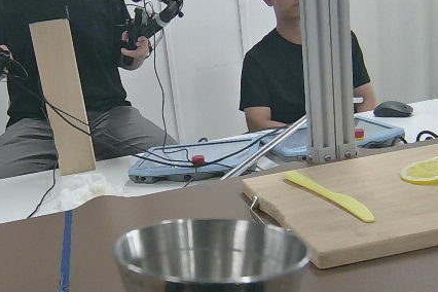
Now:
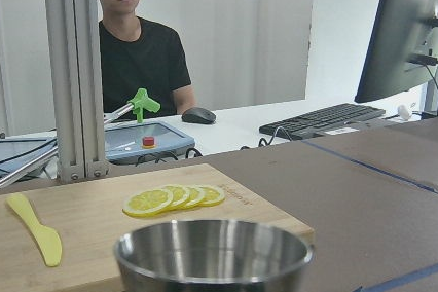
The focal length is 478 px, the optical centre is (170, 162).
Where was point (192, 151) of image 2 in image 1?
[403, 141]
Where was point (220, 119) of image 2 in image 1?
[417, 111]
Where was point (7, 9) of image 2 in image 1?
[176, 31]
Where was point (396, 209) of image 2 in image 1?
out of view
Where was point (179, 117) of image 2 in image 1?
[370, 113]
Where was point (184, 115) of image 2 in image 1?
[377, 110]
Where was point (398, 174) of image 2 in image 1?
out of view
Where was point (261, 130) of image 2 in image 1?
out of view
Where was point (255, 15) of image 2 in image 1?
[426, 6]
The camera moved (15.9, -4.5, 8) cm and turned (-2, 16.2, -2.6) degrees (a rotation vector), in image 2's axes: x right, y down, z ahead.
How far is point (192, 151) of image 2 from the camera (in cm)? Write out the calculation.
Same point in image 1: (403, 141)
Lens distortion: small
With the camera's turn undone = (403, 141) rotated by (2, -16.2, 2.6) degrees = (254, 134)
Disparity in x = 254 − 192 = 62 px
Pixels from centre = 254 − 170 = 84 px
Depth = (focal length × move right − pixels from centre × move ahead) ÷ disparity = (478 × 15.9 − 84 × 8) ÷ 62 = (7600.2 − 672) ÷ 62 = 6928.2 ÷ 62 = 111.7 cm
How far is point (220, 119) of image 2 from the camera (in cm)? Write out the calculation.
Same point in image 1: (417, 111)
Lens distortion: small
With the camera's turn undone = (417, 111) rotated by (2, -16.2, 2.6) degrees = (267, 107)
Disparity in x = 267 − 220 = 47 px
Pixels from centre = 267 − 170 = 97 px
Depth = (focal length × move right − pixels from centre × move ahead) ÷ disparity = (478 × 15.9 − 97 × 8) ÷ 47 = (7600.2 − 776) ÷ 47 = 6824.2 ÷ 47 = 145.2 cm
